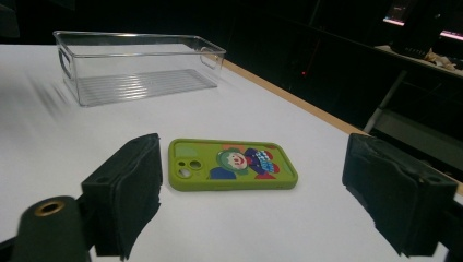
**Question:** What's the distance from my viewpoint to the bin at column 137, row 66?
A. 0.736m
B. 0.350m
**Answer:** B

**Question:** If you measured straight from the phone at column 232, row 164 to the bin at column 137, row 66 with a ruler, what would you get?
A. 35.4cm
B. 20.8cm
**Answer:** B

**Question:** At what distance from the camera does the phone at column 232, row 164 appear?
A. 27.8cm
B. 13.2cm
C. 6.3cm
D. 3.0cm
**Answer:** A

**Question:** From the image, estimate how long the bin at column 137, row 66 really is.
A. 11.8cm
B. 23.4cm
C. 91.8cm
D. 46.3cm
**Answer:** B

